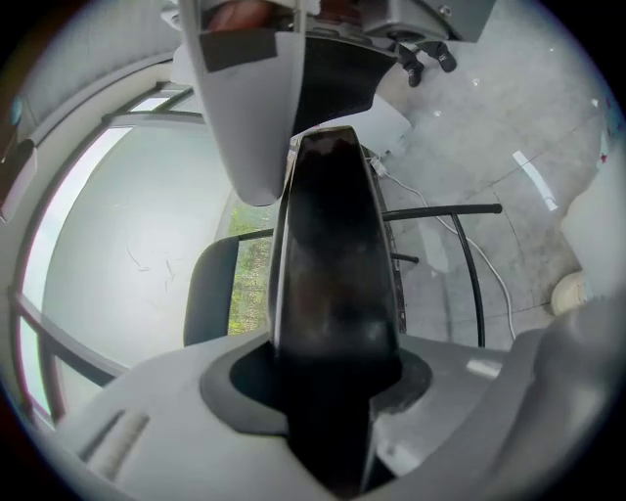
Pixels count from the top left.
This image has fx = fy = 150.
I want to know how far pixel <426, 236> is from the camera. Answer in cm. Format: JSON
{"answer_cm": 50.3}
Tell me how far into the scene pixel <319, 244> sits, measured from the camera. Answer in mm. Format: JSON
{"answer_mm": 83}
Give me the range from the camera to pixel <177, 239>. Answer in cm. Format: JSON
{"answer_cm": 53.8}
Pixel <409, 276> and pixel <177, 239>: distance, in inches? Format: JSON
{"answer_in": 40.8}
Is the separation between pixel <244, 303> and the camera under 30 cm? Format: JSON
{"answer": false}
